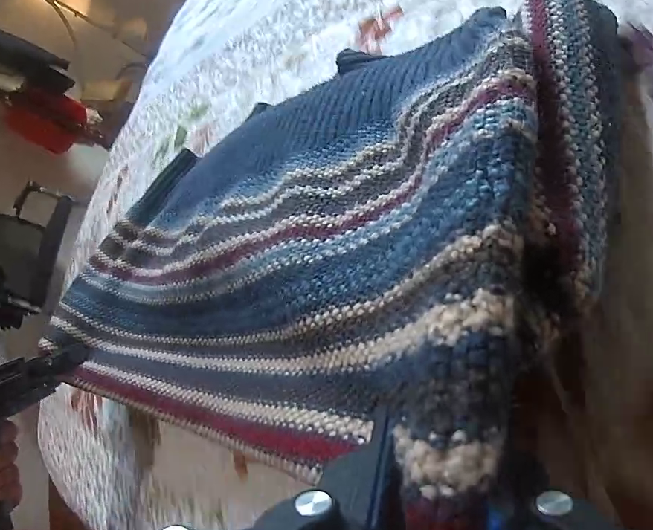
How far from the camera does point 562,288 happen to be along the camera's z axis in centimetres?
12.2

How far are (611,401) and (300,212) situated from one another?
0.593 ft

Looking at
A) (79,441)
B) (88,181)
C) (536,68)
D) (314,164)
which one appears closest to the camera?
(536,68)

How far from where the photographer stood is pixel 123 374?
332mm

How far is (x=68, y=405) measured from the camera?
2.084 feet

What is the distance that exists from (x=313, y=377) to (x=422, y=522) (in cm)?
11.3

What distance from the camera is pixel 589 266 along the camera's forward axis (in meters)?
0.121

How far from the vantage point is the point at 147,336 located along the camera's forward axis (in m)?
0.340

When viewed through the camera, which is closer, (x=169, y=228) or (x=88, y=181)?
(x=169, y=228)

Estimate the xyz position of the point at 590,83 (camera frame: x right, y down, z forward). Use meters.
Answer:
(0.096, -0.073, 0.144)

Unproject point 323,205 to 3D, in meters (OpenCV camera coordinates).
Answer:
(-0.002, -0.031, 0.238)

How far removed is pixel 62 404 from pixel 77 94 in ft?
7.301

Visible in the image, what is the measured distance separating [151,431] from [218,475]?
13.1 cm

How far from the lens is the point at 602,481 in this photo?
127 mm

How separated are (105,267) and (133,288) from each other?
77 millimetres

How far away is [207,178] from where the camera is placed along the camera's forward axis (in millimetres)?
385

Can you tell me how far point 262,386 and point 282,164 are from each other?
143 millimetres

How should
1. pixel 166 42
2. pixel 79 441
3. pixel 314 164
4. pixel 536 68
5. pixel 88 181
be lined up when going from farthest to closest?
pixel 88 181 → pixel 166 42 → pixel 79 441 → pixel 314 164 → pixel 536 68

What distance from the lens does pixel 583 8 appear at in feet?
0.519

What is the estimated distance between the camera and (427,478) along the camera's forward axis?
3.37 inches

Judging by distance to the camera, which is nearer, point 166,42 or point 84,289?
point 84,289

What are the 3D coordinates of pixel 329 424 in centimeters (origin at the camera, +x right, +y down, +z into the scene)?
(0.0, 6.2, 17.2)

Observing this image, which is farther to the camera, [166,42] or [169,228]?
[166,42]
